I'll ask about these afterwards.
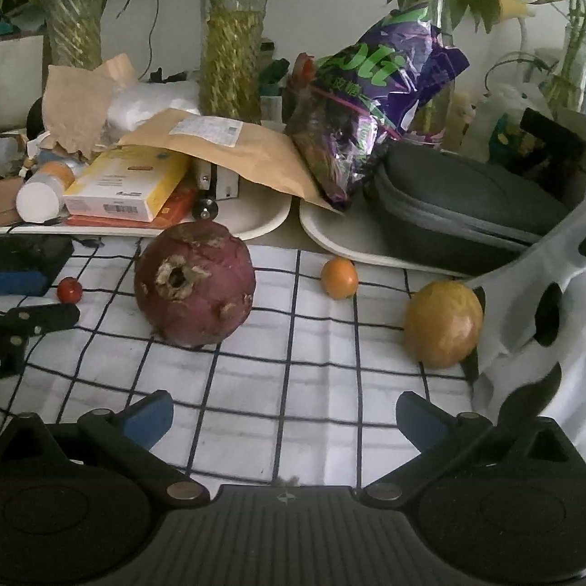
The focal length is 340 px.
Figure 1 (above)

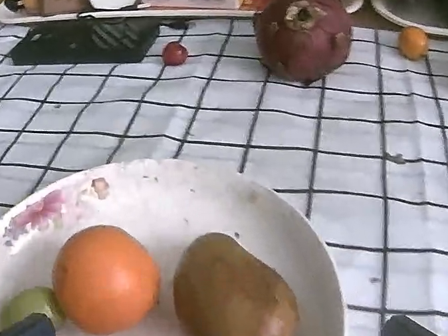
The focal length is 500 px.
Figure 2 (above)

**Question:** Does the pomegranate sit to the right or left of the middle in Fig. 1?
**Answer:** Left

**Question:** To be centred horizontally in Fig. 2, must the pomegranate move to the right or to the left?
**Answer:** Left

